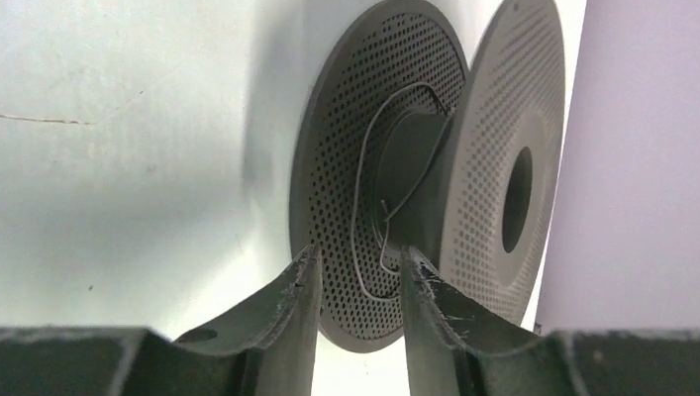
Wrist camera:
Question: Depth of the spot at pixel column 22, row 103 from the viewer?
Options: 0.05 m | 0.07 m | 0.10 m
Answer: 0.10 m

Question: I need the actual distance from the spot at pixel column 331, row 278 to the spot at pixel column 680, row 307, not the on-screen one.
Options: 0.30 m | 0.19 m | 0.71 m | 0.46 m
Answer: 0.71 m

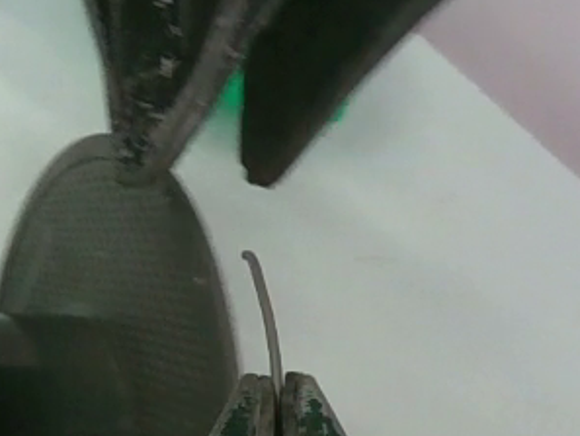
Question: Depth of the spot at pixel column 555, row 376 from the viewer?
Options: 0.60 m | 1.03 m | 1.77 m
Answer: 0.60 m

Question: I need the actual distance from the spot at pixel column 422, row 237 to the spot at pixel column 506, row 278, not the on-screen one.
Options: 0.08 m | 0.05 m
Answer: 0.08 m

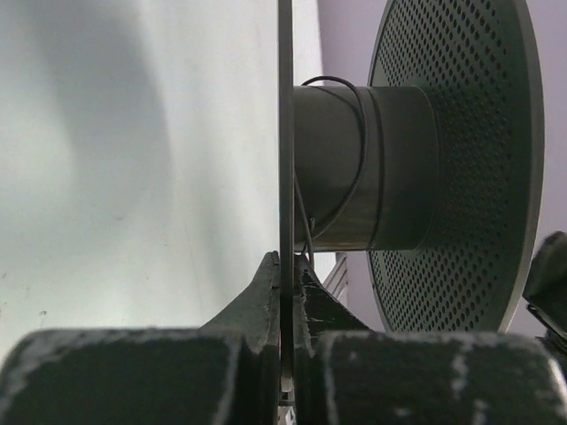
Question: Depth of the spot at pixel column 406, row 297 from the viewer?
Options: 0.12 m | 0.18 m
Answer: 0.18 m

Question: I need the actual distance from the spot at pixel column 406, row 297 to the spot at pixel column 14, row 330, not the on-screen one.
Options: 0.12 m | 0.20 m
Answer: 0.20 m

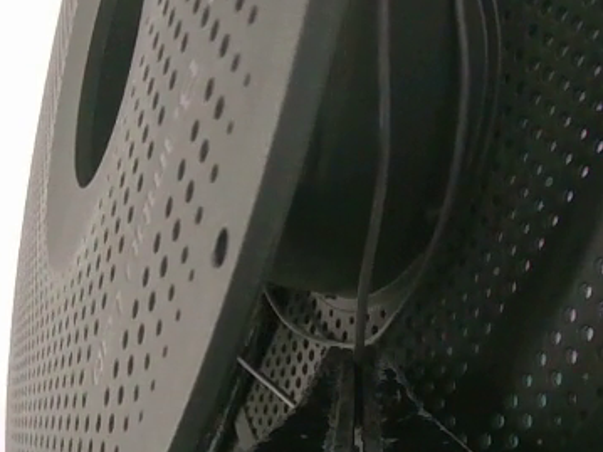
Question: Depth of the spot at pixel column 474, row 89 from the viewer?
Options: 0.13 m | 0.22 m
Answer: 0.13 m

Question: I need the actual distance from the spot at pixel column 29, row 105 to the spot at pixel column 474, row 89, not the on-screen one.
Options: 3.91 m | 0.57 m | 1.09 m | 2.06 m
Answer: 0.57 m

